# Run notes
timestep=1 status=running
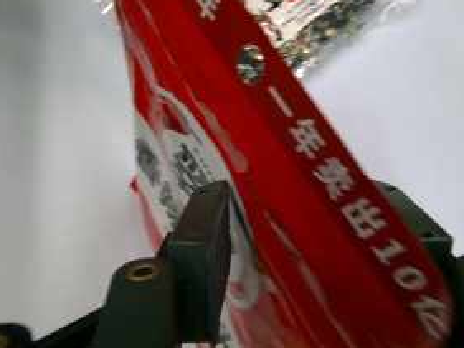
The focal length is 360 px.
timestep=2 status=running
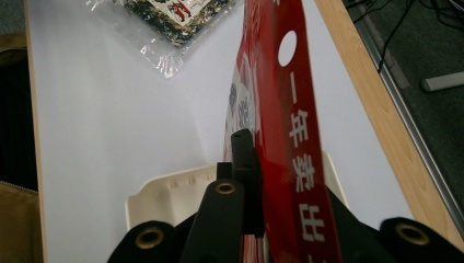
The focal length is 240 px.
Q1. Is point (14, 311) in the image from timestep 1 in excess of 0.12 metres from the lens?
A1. yes

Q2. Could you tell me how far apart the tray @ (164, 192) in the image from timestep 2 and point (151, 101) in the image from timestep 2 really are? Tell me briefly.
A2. I get 0.142 metres.

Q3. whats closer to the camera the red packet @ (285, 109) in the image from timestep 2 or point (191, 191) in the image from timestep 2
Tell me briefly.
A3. That's the red packet @ (285, 109) in the image from timestep 2.

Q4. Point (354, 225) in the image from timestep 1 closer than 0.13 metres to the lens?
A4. yes

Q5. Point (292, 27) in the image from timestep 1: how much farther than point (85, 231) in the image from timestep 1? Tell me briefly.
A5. Depth difference is 0.065 metres.

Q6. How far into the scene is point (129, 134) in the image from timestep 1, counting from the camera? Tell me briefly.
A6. Close to 0.303 metres.

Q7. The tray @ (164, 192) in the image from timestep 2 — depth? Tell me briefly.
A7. 0.329 metres or so.

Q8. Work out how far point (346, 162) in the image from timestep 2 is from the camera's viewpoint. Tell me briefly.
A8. It's roughly 0.376 metres from the lens.

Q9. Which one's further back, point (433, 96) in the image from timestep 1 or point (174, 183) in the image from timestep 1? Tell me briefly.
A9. I'd go with point (433, 96) in the image from timestep 1.

